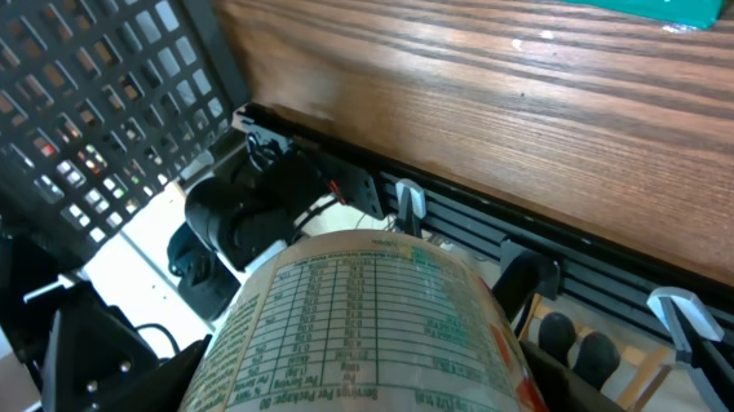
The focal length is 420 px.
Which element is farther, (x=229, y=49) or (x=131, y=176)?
(x=229, y=49)

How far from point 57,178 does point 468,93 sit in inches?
13.96

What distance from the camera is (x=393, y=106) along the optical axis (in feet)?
1.12

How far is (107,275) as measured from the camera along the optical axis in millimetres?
2287

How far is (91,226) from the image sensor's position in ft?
1.32

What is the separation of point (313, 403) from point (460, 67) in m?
0.25

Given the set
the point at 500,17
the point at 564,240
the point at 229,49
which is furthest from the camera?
the point at 229,49

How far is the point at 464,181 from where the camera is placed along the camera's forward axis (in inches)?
13.47

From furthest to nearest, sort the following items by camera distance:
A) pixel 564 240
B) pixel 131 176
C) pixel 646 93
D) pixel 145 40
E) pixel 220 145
pixel 220 145, pixel 131 176, pixel 145 40, pixel 564 240, pixel 646 93

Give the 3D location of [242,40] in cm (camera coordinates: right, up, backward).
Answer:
(-13.0, 17.2, -43.5)

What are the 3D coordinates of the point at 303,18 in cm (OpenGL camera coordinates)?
(-5.3, 15.5, -34.6)

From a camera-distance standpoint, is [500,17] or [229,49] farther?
[229,49]

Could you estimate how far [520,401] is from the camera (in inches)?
2.41

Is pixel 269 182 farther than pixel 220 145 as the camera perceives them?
No

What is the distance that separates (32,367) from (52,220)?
13.9 centimetres

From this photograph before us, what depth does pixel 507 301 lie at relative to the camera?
30.2 cm

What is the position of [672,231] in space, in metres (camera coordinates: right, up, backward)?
(0.177, -0.015, -0.241)

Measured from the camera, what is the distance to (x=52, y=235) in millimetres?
376

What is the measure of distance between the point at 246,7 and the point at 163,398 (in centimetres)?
39.9

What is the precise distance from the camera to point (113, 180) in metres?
0.41

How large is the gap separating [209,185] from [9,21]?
0.622 ft

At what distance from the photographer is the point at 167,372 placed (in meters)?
0.07

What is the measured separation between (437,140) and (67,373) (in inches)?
11.51
